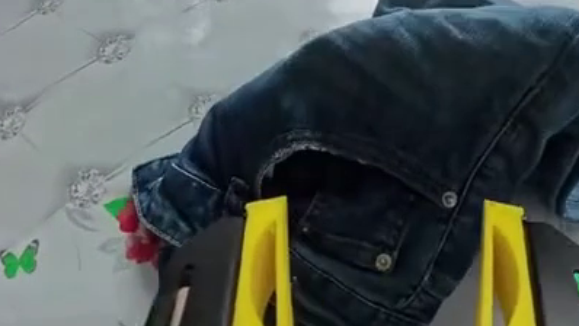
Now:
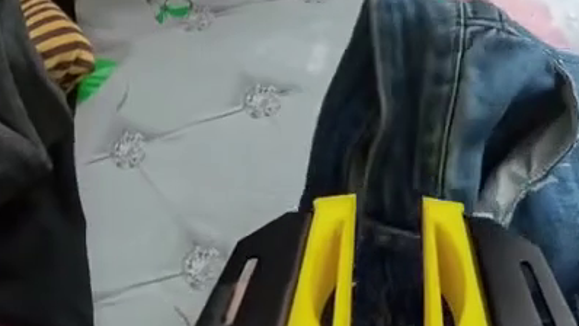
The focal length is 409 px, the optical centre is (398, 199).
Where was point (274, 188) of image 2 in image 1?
[58, 51]
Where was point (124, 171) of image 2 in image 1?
out of view
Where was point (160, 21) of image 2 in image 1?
out of view
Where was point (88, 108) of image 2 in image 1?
out of view
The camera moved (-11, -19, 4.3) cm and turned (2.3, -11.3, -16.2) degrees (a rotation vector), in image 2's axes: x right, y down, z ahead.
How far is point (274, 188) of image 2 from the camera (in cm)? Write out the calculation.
In image 1: (58, 51)
Lens distortion: too large to triangulate
Estimated depth ≈ 30.3 cm
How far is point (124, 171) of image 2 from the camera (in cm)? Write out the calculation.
In image 1: out of view, so can't triangulate
Estimated depth ≈ 28.5 cm
